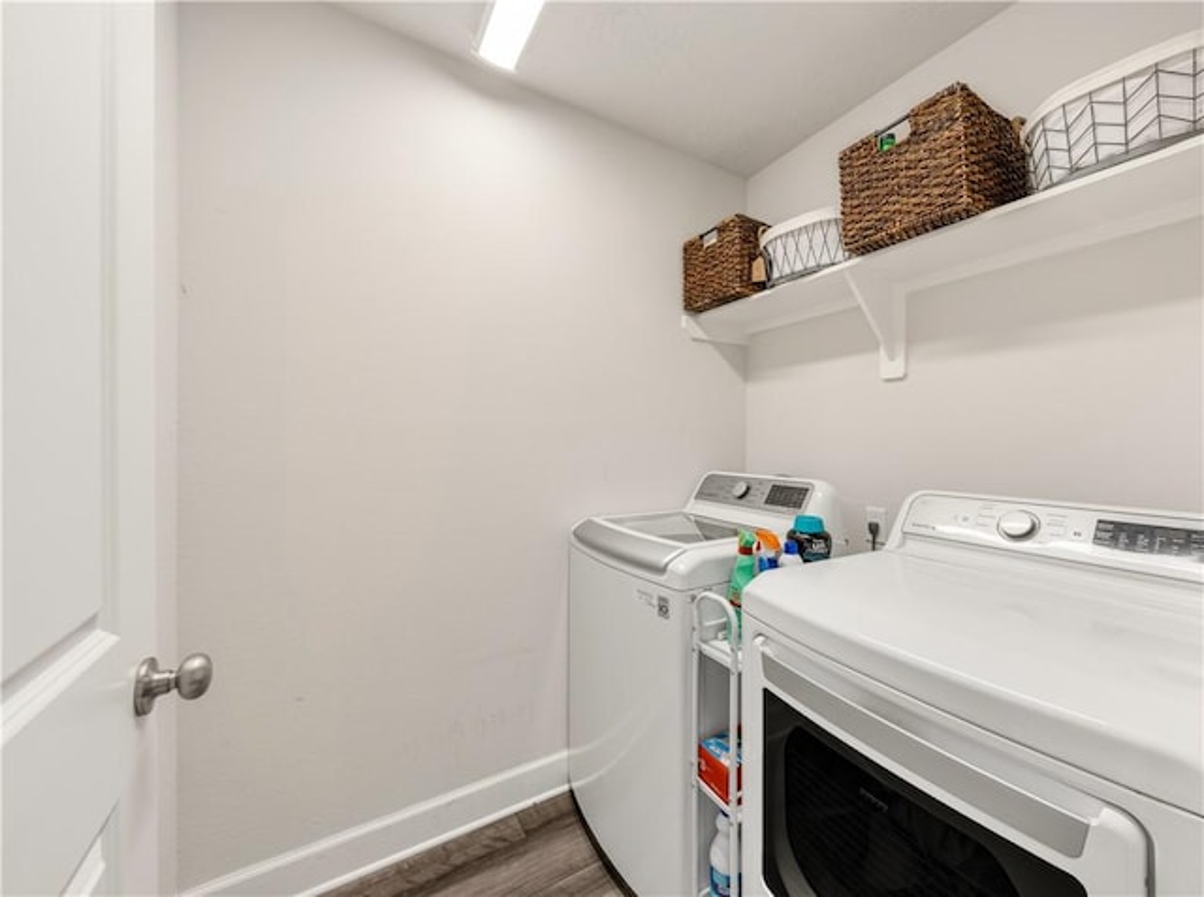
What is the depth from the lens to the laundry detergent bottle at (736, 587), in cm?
114.4
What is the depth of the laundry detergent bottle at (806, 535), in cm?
121.3
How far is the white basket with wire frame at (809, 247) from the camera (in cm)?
151.9
